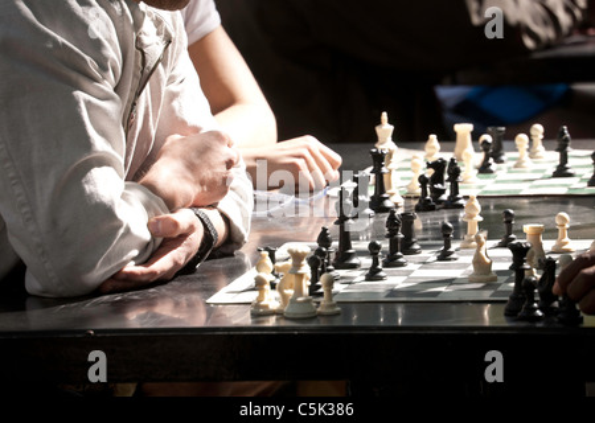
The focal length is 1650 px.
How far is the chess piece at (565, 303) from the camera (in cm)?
184.9
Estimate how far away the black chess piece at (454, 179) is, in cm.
267.4
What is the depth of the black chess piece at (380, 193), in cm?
266.2
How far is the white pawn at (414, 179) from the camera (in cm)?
282.4
